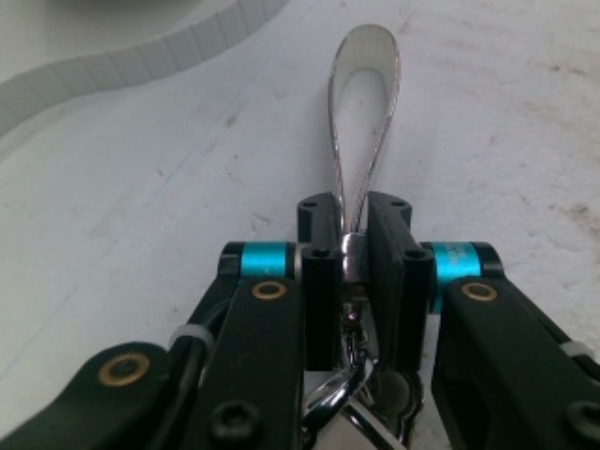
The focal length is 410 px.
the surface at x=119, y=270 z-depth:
12.2 centimeters
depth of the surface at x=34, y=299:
12.1 centimeters
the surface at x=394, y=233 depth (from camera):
8.0 centimeters
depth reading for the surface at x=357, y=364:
8.5 centimeters
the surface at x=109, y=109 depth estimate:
15.1 centimeters
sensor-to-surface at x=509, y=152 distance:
12.3 centimeters
